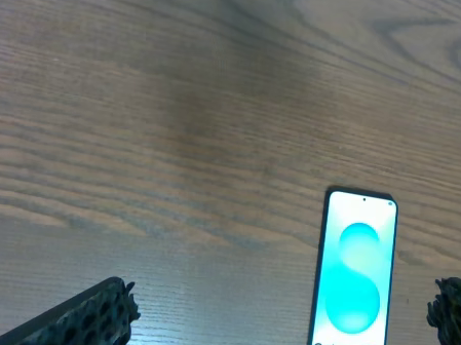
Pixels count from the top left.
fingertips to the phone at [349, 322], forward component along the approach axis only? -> 5.7in
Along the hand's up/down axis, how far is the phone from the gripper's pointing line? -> 7.0in down
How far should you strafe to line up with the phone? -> 2.5in right
